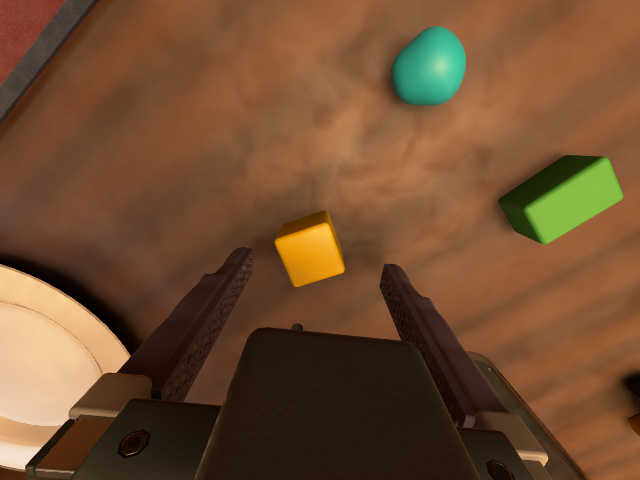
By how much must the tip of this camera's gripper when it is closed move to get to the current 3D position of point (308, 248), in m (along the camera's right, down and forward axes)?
(-0.005, -0.013, -0.013)

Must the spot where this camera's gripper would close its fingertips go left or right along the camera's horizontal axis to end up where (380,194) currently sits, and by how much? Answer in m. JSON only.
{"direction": "right", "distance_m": 0.042}

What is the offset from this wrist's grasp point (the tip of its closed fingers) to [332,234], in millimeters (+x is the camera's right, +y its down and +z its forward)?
(9, -21, -14)

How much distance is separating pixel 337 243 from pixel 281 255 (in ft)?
0.117

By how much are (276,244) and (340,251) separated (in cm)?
4.2

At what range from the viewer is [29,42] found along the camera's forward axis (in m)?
0.789

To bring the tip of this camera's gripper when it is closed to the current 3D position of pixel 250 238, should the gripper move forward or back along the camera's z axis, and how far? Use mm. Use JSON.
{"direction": "forward", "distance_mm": 21}

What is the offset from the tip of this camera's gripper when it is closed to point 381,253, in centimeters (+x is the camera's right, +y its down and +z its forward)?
(4.6, -0.8, 2.4)

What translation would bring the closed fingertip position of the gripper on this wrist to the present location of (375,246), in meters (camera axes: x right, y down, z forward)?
(0.041, -0.013, 0.023)

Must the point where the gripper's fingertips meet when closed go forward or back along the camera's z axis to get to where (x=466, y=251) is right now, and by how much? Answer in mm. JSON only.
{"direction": "forward", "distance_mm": 23}

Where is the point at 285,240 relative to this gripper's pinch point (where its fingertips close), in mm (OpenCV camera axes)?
(-18, -17, -15)

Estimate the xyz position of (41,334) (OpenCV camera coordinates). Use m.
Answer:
(-0.220, 0.075, 0.212)

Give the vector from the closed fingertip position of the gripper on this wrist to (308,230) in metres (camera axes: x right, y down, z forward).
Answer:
(-0.005, -0.023, -0.016)

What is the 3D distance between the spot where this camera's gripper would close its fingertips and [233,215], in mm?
69

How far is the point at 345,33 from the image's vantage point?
14.8 cm

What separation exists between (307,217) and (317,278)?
0.135 ft

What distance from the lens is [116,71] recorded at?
154mm

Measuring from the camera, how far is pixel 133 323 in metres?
0.214

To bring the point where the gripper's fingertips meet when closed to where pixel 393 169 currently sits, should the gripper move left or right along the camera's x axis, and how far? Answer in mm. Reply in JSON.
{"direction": "right", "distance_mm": 49}

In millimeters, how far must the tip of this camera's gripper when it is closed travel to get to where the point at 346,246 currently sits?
33
